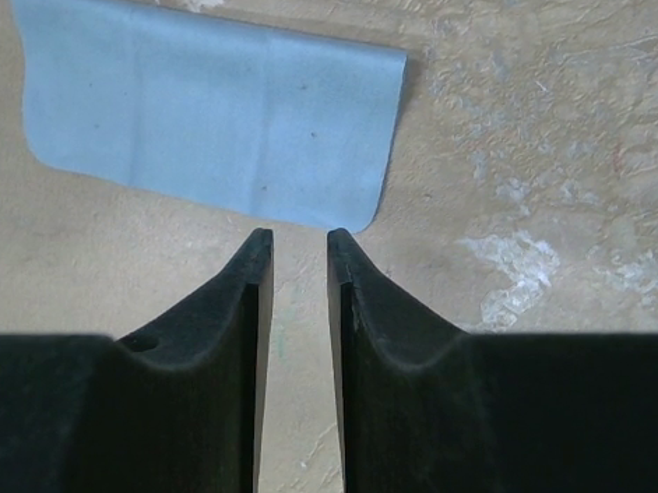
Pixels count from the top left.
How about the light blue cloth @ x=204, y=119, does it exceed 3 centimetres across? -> yes
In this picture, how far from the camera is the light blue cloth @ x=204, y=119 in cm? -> about 19 centimetres
